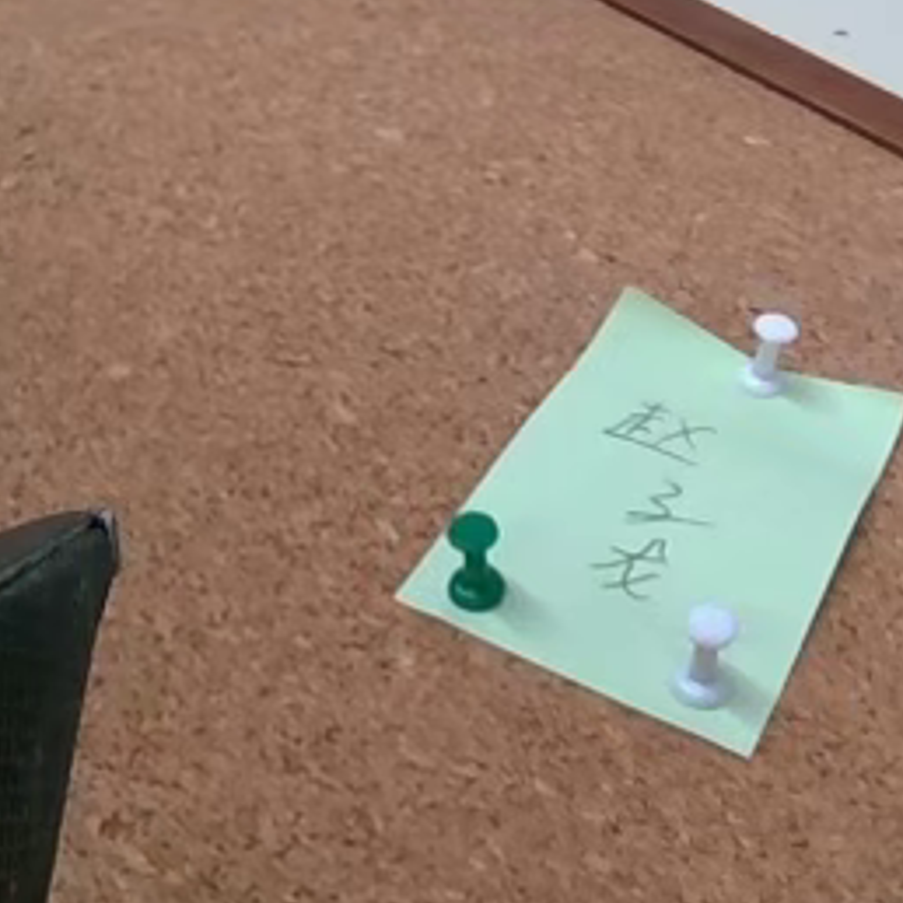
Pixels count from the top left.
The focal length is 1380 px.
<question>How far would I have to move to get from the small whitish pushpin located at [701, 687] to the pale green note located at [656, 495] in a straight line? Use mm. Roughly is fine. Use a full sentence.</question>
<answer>As the crow flies, the small whitish pushpin located at [701, 687] to the pale green note located at [656, 495] is 34 millimeters.</answer>
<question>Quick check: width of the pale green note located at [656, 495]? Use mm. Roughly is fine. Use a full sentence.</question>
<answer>Width-wise, the pale green note located at [656, 495] comes in at 50 millimeters.</answer>
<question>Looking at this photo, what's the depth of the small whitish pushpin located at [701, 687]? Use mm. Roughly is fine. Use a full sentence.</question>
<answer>Seen from the camera, the small whitish pushpin located at [701, 687] lies at a depth of 176 millimeters.</answer>
